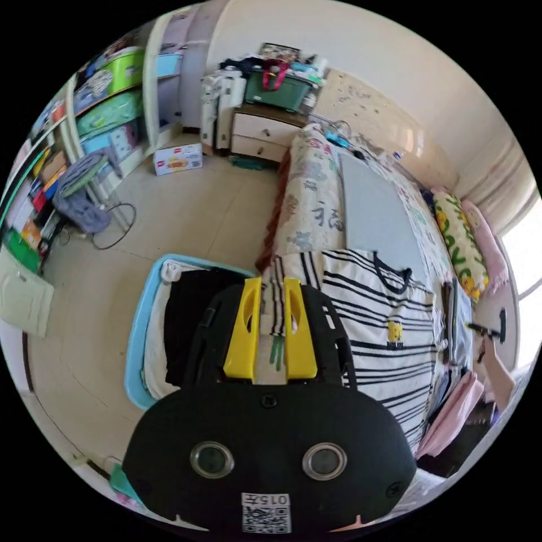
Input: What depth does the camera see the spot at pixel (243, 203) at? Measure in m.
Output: Maybe 1.01 m.
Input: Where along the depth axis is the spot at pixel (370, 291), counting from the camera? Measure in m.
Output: That's 0.37 m.
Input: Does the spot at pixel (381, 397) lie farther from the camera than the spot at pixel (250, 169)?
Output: No
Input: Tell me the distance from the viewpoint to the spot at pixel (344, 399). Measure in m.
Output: Somewhere near 0.04 m.
